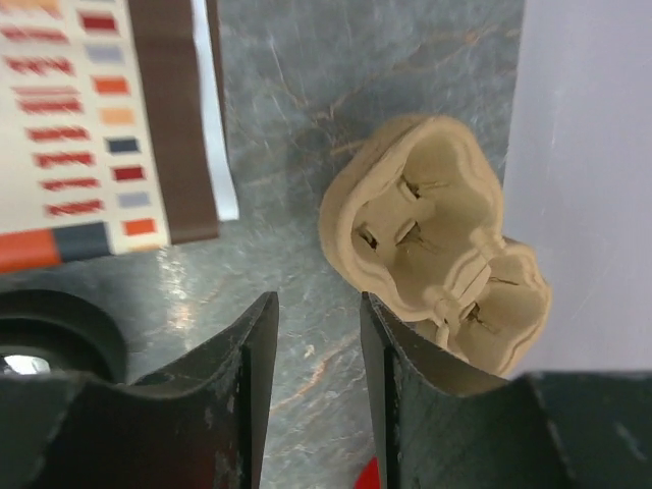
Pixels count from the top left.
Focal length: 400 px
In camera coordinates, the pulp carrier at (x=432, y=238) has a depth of 25.8 cm.
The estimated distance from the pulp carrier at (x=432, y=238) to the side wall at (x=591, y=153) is 17.2 cm.
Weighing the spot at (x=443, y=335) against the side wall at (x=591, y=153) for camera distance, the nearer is the spot at (x=443, y=335).
